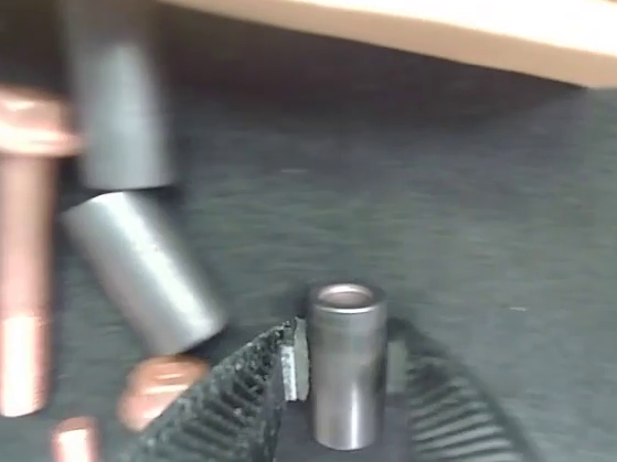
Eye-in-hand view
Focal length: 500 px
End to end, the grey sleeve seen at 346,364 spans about 3.9 centimeters.
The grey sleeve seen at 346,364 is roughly 1.6 centimeters across.
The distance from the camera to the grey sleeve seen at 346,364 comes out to 10.7 centimeters.
